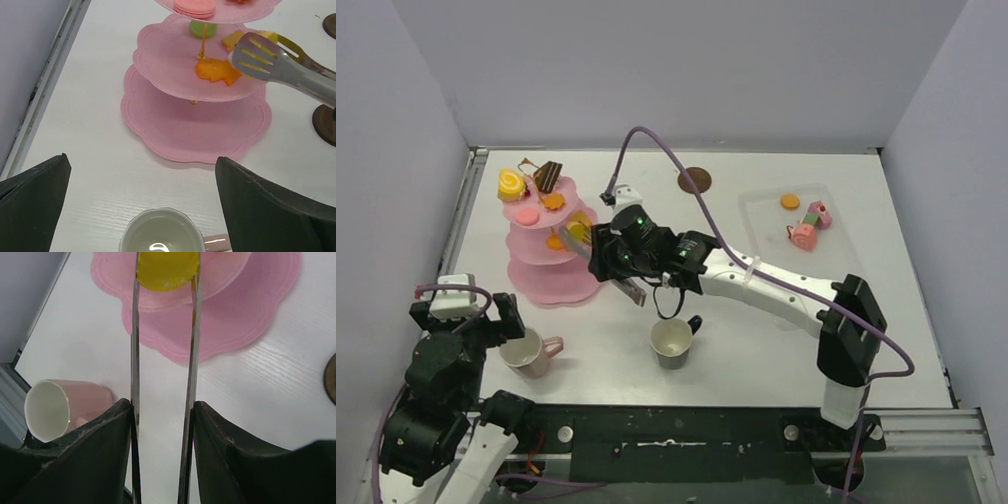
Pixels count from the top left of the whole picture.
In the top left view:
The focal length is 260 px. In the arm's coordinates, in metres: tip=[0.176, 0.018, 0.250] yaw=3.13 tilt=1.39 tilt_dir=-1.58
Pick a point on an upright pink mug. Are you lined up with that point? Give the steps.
Upright pink mug: pixel (162, 243)
Spot straight below the gripper: (149, 211)
Error right in the picture ~ 0.014 m
Error up in the picture ~ -0.027 m
Picture right, in the arm's axes = (cos(yaw), sin(yaw)) = (cos(3.13), sin(3.13)) = (-1.000, 0.012)
Picture up, in the arm's axes = (-sin(yaw), cos(yaw)) = (-0.012, -1.000)
Move = error right * picture right + error up * picture up = 0.014 * (-1.000, 0.012) + (-0.027) * (-0.012, -1.000) = (-0.014, 0.027) m
Target = tip + move = (0.176, 0.018) + (-0.014, 0.027) = (0.162, 0.045) m
Distance to move = sqrt((-0.014)**2 + 0.027**2) = 0.030 m
Lined up (within 0.02 m)? 0.030 >= 0.02, so no
